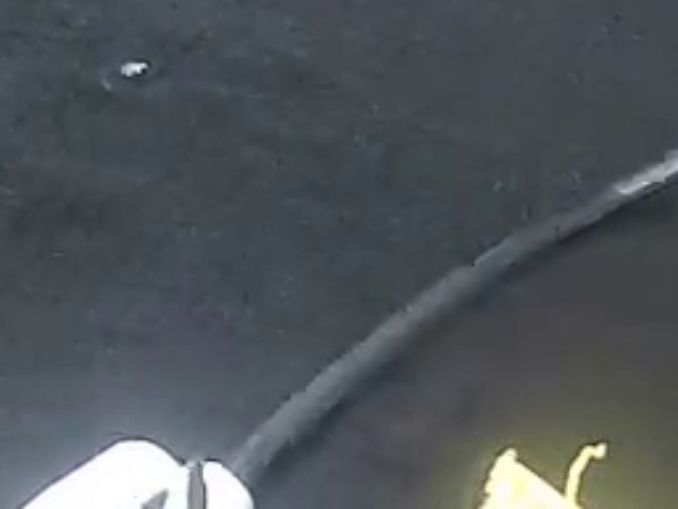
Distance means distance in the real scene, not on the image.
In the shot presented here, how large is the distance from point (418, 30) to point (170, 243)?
0.261ft

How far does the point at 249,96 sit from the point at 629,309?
0.283ft

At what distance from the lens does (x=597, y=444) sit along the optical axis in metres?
0.221

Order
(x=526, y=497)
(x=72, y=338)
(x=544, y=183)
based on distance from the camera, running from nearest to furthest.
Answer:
(x=526, y=497) → (x=72, y=338) → (x=544, y=183)

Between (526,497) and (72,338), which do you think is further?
(72,338)

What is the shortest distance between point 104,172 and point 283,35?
0.052 meters

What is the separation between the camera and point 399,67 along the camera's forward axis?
24.6 cm

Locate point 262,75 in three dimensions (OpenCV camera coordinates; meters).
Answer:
(-0.015, -0.035, 0.234)

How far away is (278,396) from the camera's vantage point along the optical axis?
0.196 meters

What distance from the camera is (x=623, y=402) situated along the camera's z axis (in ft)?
0.753

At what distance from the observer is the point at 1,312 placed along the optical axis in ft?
0.623

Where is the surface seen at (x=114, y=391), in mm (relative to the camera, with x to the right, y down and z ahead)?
(-36, 22, 188)

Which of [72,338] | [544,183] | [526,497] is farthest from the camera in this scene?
[544,183]

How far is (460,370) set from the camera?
214mm

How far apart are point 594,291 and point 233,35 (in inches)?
3.42

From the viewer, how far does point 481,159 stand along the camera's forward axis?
0.240 m

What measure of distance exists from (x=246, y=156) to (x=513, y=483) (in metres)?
0.108

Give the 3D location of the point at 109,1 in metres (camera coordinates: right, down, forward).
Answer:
(-0.044, -0.048, 0.232)

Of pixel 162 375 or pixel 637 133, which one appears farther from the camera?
pixel 637 133

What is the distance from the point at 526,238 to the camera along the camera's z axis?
0.232 meters

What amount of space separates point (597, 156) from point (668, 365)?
4.6 cm

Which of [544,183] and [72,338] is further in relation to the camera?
[544,183]

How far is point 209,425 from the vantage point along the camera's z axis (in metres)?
0.190
